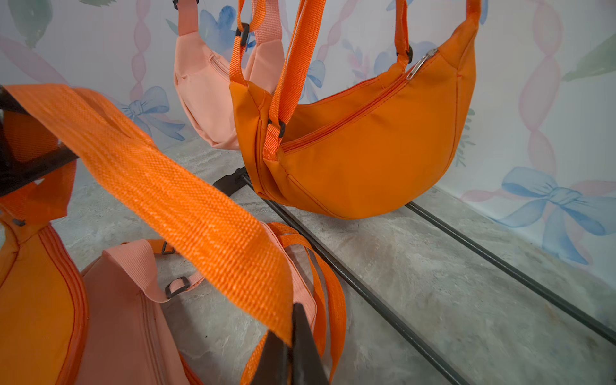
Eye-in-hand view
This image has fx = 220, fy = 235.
Judging from the image, how far is the point at (191,64) from the point at (299,202)?
A) 16.1 cm
B) 4.3 cm
C) 8.3 cm
D) 31.3 cm
-> D
What's the straight distance from the point at (334,303) over to the point at (483,268)?
A) 56.8 cm
B) 26.1 cm
-> B
How far is the point at (299,202) from me, looking through this camera?
A) 15.6 cm
B) 3.8 cm
C) 7.7 cm
D) 31.5 cm
-> D
Distance of the point at (230,252) from the lens?
A) 4.3 cm
B) 7.5 cm
C) 2.5 cm
-> B
How far does the point at (334,303) lie from the point of view of this shot?
A) 17.0 cm
B) 9.7 cm
C) 29.6 cm
D) 5.6 cm
-> C
Which is more close to camera, the point at (204,354) or the point at (483,268)?
A) the point at (483,268)
B) the point at (204,354)
-> B
